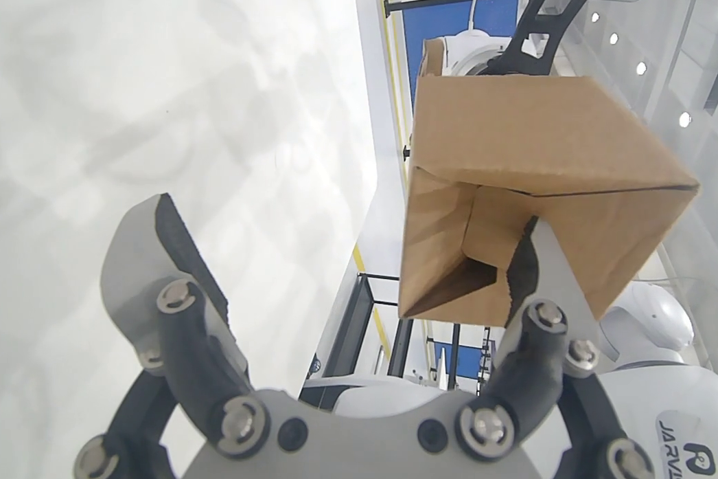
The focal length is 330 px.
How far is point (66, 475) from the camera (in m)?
0.159
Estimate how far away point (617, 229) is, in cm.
10.4
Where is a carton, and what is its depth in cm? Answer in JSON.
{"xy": [538, 157], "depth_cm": 10.3}
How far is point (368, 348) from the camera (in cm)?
264.0
